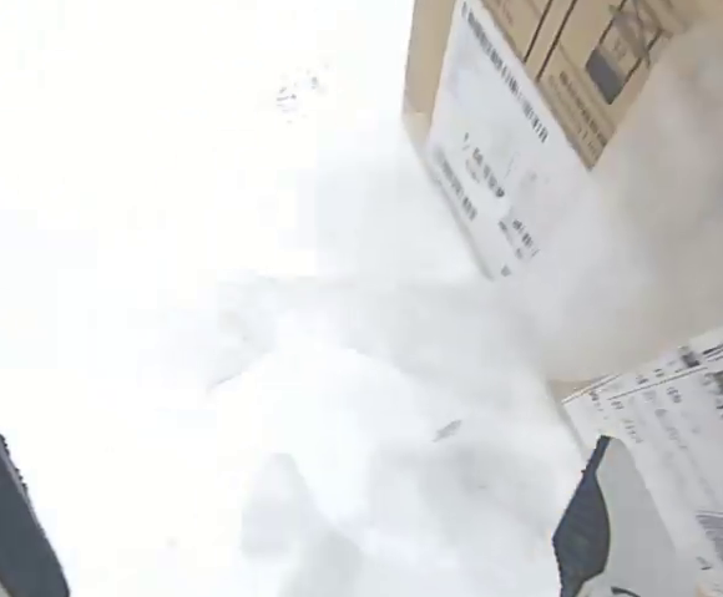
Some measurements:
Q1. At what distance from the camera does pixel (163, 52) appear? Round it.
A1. ~0.29 metres

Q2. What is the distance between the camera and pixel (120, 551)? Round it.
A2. ~0.23 metres

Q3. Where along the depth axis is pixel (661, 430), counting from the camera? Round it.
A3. ~0.18 metres

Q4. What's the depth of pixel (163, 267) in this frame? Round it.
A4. ~0.27 metres

